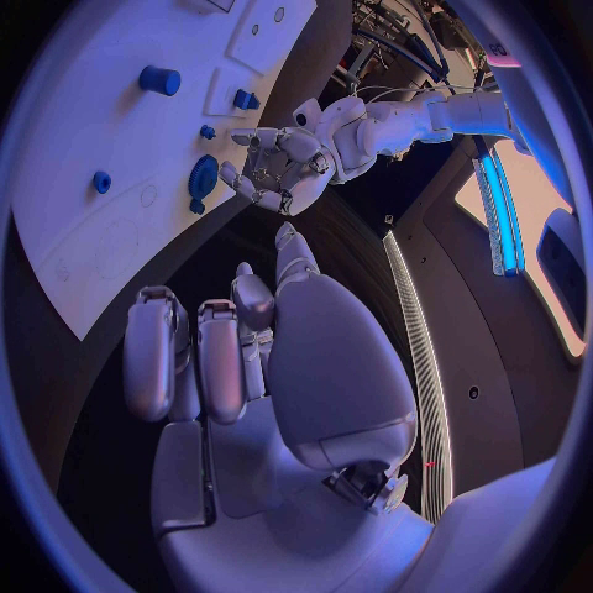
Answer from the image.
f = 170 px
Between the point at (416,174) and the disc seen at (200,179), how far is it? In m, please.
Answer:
3.3 m
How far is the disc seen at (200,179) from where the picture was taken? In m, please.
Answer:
0.2 m
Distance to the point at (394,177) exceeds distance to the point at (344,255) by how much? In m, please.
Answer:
0.7 m
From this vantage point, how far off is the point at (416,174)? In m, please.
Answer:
2.1 m
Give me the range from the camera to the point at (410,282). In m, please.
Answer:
2.0 m
